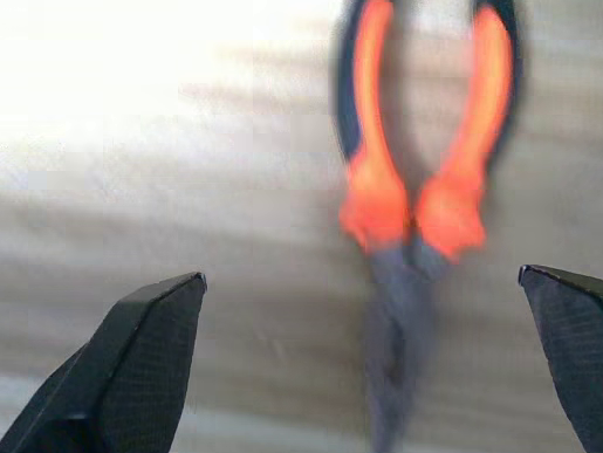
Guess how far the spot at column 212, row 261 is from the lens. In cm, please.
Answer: I'd say 16.5 centimetres.
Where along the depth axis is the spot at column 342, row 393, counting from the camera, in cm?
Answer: Roughly 16.4 centimetres from the viewpoint.
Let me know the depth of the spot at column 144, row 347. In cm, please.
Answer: It's about 7.3 centimetres away.
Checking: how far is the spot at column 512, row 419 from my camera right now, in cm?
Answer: It's 16.0 centimetres away.
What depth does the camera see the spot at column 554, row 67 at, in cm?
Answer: I'd estimate 15.2 centimetres.
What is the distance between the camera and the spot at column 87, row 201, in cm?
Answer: Looks like 16.8 centimetres.
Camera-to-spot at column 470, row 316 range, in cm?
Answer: It's roughly 15.8 centimetres from the lens.
